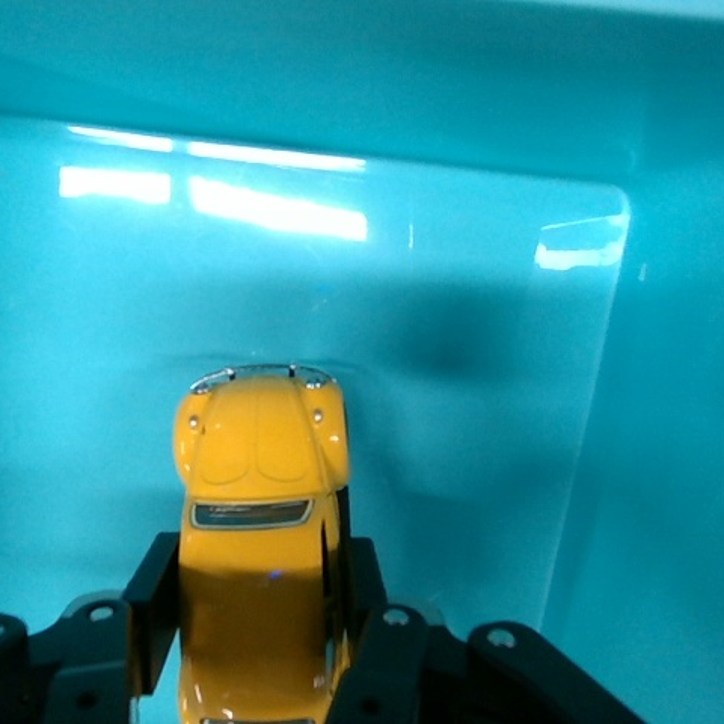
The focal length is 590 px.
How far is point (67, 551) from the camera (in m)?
0.218
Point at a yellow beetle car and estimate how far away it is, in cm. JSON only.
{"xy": [260, 430], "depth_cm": 14.7}
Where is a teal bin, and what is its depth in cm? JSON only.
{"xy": [495, 211], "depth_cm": 18.8}
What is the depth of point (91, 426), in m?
0.209
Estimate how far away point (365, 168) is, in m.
0.188
